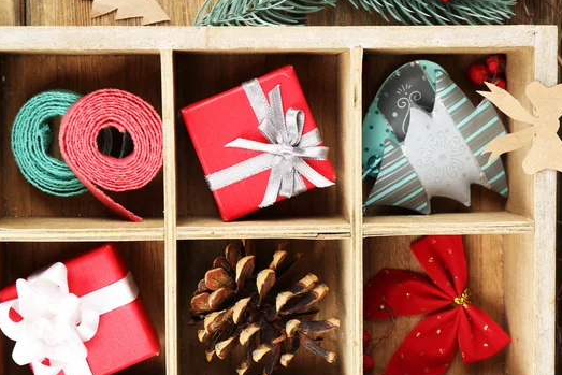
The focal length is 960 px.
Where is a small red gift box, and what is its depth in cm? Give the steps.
Position in the image: (77, 321)
Edges: (9, 336), (142, 306)
Size in the image = √((142 - 9)² + (336 - 306)²) = 136 px
True size ≈ 6.4 cm
Distance = focal length × true size / size in the image = 960 × 6.4 / 136 = 45.2 cm
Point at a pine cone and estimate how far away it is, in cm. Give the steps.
Position in the image: (259, 311)
Edges: (197, 289), (339, 326)
Size in the image = √((339 - 197)² + (326 - 289)²) = 147 px
True size ≈ 6.9 cm
Distance = focal length × true size / size in the image = 960 × 6.9 / 147 = 45.1 cm
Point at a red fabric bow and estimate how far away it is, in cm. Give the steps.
Position in the image: (435, 301)
Edges: (412, 244), (449, 363)
Size in the image = √((449 - 412)² + (363 - 244)²) = 125 px
True size ≈ 6.4 cm
Distance = focal length × true size / size in the image = 960 × 6.4 / 125 = 49.2 cm
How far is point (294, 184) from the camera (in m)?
0.454
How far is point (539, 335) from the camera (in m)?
0.451
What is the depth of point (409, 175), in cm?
47.0
